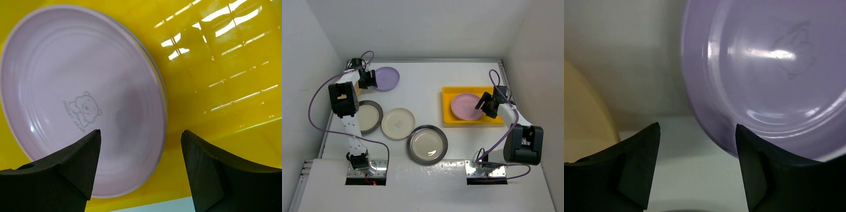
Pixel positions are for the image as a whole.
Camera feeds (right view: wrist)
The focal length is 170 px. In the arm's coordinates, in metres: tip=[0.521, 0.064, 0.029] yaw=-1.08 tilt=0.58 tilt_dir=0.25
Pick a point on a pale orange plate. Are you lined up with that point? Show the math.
Pale orange plate: at (581, 128)
Where the gripper would land: (698, 126)
Offset right in the picture ≈ -0.090 m
Offset up in the picture ≈ 0.008 m
Picture right, in the arm's axes = (cos(yaw), sin(yaw)) = (cos(-1.08), sin(-1.08)) = (0.471, -0.882)
Picture up, in the arm's axes = (-sin(yaw), cos(yaw)) = (0.882, 0.471)
Move = offset right × picture right + offset up × picture up = -0.090 × (0.471, -0.882) + 0.008 × (0.882, 0.471) = (-0.035, 0.083) m
New position = tip + move = (0.521, 0.064) + (-0.035, 0.083) = (0.486, 0.147) m
Length of the move = √((-0.035)² + 0.083²) = 0.090 m
Lined up (within 0.02 m)? 0.090 ≥ 0.02, so no
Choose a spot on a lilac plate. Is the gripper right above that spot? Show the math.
Lilac plate: at (771, 66)
Where the gripper would land: (698, 126)
Offset right in the picture ≈ 0.060 m
Offset up in the picture ≈ 0.051 m
Picture right, in the arm's axes = (cos(yaw), sin(yaw)) = (cos(-1.08), sin(-1.08)) = (0.471, -0.882)
Picture up, in the arm's axes = (-sin(yaw), cos(yaw)) = (0.882, 0.471)
Move = offset right × picture right + offset up × picture up = 0.060 × (0.471, -0.882) + 0.051 × (0.882, 0.471) = (0.073, -0.029) m
New position = tip + move = (0.521, 0.064) + (0.073, -0.029) = (0.594, 0.035) m
Length of the move = √(0.073² + (-0.029)²) = 0.079 m
Lined up (within 0.02 m)? 0.079 ≥ 0.02, so no
